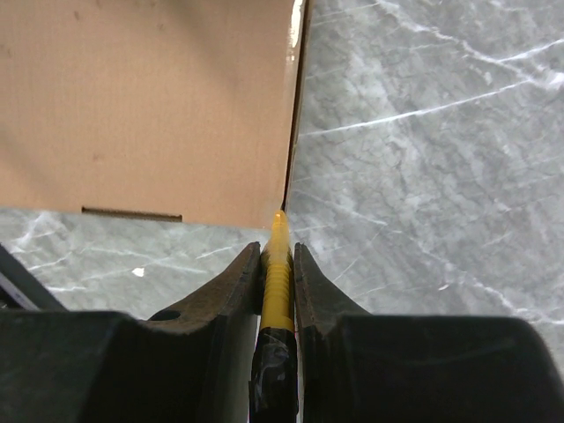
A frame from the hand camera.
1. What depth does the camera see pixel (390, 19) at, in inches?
About 9.6 inches.
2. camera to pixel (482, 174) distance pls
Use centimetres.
About 28.1 centimetres.
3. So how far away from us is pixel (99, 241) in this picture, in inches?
About 11.0 inches.
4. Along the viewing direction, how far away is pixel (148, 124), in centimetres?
About 19.5 centimetres.
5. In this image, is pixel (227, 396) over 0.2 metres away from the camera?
No.
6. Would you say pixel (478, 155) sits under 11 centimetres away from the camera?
No.
